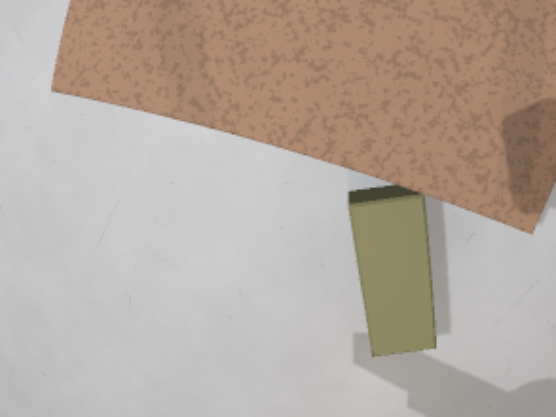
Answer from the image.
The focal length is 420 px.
Checking: how far is the box at (344,6) from my camera right now? Use a full sentence.
The estimated depth of the box at (344,6) from the camera is 13.6 cm.

Tell which is farther away: the block at (393,268) or pixel (346,249). Use a full sentence.
When the block at (393,268) and pixel (346,249) are compared by camera distance, the farther is pixel (346,249).

Is pixel (152,226) out past 12 cm from the camera?
yes

How much distance separates the camera from pixel (259,237)? Use a full sentence.
Pixel (259,237) lies at roughly 21.0 cm from the camera.

